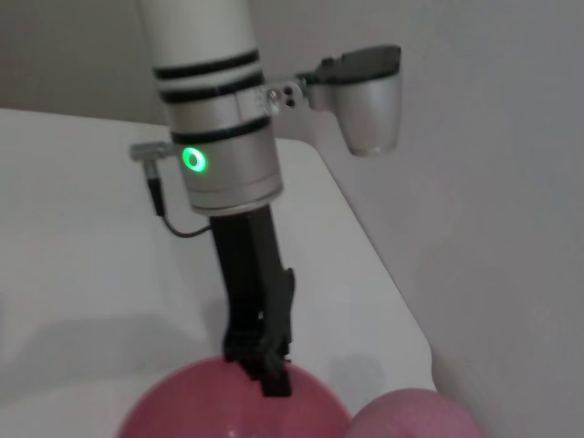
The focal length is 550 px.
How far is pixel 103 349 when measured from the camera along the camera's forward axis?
1.564 feet

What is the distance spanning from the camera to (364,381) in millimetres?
532

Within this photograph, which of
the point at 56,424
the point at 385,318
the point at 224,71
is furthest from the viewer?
the point at 385,318

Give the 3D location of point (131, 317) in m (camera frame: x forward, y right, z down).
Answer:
(0.509, -0.152, 0.089)

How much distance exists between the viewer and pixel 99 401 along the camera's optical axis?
0.440 m

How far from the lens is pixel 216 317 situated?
53.3cm

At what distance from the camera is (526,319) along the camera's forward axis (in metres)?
0.495

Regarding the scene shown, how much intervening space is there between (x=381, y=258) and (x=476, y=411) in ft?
0.652

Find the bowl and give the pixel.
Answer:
[209, 410]

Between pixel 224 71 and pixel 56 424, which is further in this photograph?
pixel 56 424

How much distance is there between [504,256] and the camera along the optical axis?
0.507 metres

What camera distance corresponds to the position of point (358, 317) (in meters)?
0.594

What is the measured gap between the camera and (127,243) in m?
0.567

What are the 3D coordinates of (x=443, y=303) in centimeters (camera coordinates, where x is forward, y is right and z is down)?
(58.2, 15.3, 8.7)

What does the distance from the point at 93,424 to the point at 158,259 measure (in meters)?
0.180

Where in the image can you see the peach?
[416, 415]

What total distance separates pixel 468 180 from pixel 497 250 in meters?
0.072

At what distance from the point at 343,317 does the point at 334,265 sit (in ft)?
0.245

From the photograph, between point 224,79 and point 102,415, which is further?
point 102,415
